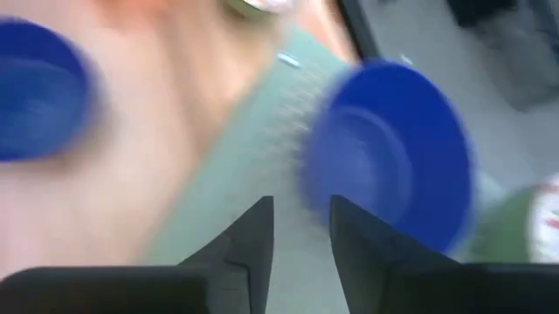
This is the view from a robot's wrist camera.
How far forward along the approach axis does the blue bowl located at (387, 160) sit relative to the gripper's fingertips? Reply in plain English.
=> Still 10.3 centimetres.
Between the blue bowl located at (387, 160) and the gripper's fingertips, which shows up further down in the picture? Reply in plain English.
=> In the picture, the gripper's fingertips appear further down.
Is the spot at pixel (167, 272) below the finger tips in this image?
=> Yes.
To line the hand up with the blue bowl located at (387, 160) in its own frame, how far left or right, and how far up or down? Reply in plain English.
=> The sideways and vertical offset from the gripper's axis to the blue bowl located at (387, 160) is 7.2 centimetres to the right and 2.0 centimetres down.
